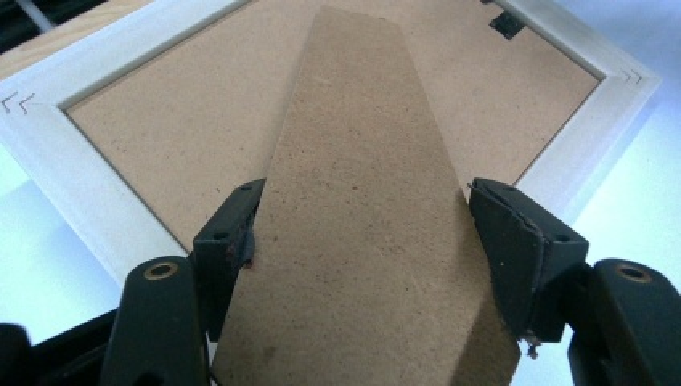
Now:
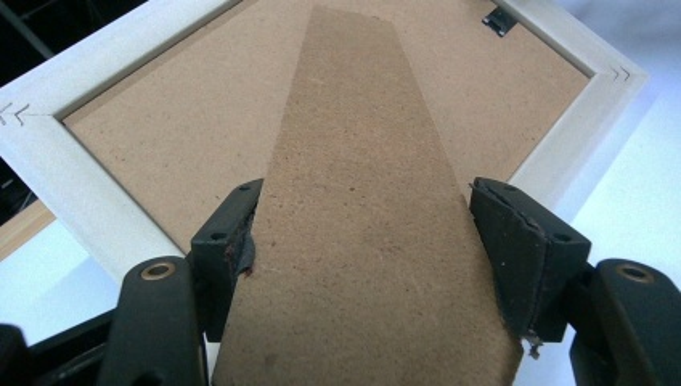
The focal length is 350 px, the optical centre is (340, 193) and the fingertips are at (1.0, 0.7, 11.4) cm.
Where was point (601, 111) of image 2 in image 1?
[613, 113]
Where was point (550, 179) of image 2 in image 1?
[561, 178]
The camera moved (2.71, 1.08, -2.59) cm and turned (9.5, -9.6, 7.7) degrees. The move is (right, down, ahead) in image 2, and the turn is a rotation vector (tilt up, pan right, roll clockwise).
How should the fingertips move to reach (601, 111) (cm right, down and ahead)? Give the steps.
In image 1: (613, 113)
Lens distortion: small
Corrected for the turn = (613, 113) rotated by (-9.5, 9.6, -7.7) degrees = (698, 120)
Parallax in x = 698 - 601 = 97 px
Pixels from centre = 698 - 340 = 358 px
Depth = (focal length * move right - pixels from centre * move ahead) / parallax = (350 * 2.71 - 358 * (-2.59)) / 97 = (948.5 - (-927.22)) / 97 = 1875.72 / 97 = 19.3 cm
Right of the camera = (x - centre x) * depth / focal length = (601 - 340) * 19.3 / 350 = 14.4 cm
Down from the camera = (y - centre y) * depth / focal length = (111 - 193) * 19.3 / 350 = -4.5 cm
Offset = (right, down, depth) - fingertips = (14.4, -4.5, 19.3) - (1.0, 0.7, 11.4) = (13.4, -5.2, 7.9) cm
Would closing now pinch that exact spot? no
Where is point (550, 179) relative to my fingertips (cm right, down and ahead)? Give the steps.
In image 1: (561, 178)
Lens distortion: small
Corrected for the turn = (561, 178) rotated by (-9.5, 9.6, -7.7) degrees = (653, 200)
Parallax in x = 653 - 550 = 103 px
Pixels from centre = 653 - 340 = 313 px
Depth = (focal length * move right - pixels from centre * move ahead) / parallax = (350 * 2.71 - 313 * (-2.59)) / 103 = (948.5 - (-810.67)) / 103 = 1759.17 / 103 = 17.1 cm
Right of the camera = (x - centre x) * depth / focal length = (550 - 340) * 17.1 / 350 = 10.3 cm
Down from the camera = (y - centre y) * depth / focal length = (179 - 193) * 17.1 / 350 = -0.7 cm
Offset = (right, down, depth) - fingertips = (10.3, -0.7, 17.1) - (1.0, 0.7, 11.4) = (9.3, -1.4, 5.7) cm
Would closing now pinch that exact spot? no
